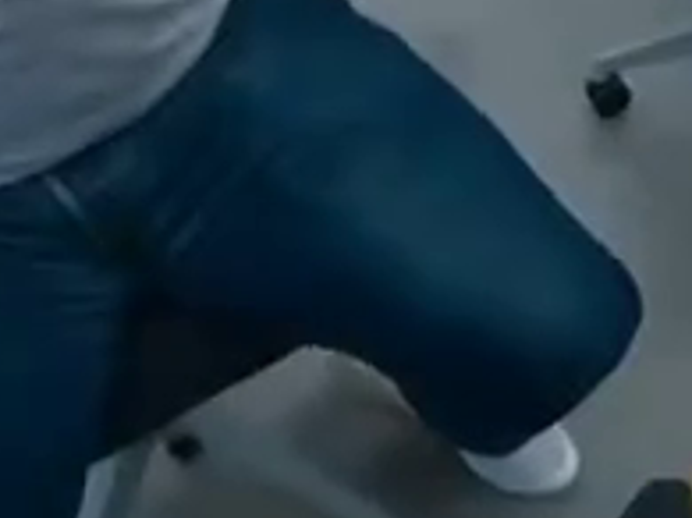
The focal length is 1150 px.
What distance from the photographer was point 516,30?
181.6 cm

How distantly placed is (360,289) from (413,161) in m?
0.096

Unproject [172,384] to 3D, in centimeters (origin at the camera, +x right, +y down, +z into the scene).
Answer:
(-12.3, 9.4, 89.1)

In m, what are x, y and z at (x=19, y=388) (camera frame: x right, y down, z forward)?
(-0.202, 0.085, 0.791)

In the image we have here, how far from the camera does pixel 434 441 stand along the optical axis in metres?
1.399

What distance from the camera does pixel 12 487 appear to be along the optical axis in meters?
0.787

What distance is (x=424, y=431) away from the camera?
4.632ft

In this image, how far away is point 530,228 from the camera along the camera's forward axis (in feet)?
2.666

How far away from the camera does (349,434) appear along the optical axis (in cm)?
142.5

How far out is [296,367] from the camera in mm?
1496

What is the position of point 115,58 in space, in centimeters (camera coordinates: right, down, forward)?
(-12.7, -11.4, 71.4)

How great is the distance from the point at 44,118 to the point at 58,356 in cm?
16.3

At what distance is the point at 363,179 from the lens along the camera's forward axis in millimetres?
795

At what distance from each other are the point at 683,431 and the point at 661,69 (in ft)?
2.070

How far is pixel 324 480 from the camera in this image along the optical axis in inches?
51.48
